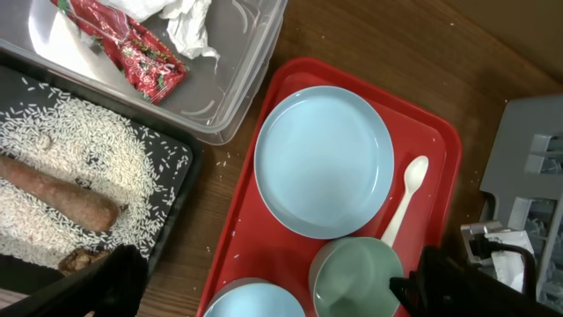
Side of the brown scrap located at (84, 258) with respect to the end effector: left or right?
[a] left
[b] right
a
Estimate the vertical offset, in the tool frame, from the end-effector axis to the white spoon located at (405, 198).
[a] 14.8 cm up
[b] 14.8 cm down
b
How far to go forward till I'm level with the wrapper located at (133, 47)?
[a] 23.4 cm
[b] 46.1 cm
a
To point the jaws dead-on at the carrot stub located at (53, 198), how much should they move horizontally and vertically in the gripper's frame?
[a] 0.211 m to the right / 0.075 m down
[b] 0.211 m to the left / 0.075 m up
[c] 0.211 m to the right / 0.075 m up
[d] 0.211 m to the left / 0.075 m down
d
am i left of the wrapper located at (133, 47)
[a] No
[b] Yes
a
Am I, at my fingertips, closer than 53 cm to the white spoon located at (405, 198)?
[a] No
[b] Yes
b
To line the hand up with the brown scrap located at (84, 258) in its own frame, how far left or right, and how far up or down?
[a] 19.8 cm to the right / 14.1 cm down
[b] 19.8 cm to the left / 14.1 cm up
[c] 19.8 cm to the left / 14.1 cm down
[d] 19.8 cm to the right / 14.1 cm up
c
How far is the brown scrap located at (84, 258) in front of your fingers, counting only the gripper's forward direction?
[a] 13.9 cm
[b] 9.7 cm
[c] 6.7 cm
a
